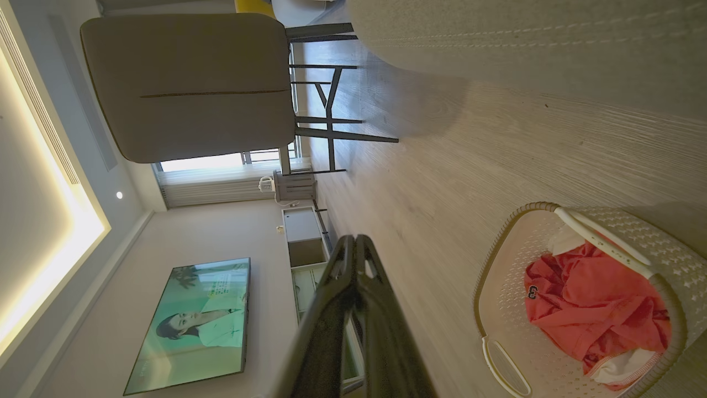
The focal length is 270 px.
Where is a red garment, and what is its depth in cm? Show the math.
Position in the image: (597, 310)
Edges: (578, 247), (609, 355)
Size in pixels = sqrt((609 - 578)^2 + (355 - 247)^2) = 112 px
Actual size: about 14.7 cm
Distance from the camera = focal length * actual size / size in pixels = 270 * 14.7 / 112 = 35.4 cm
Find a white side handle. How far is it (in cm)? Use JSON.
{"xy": [585, 227], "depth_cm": 29.6}
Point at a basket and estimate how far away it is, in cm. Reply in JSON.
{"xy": [536, 371], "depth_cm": 43.1}
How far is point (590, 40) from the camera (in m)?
0.13
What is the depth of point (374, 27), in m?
0.34
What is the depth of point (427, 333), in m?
1.04
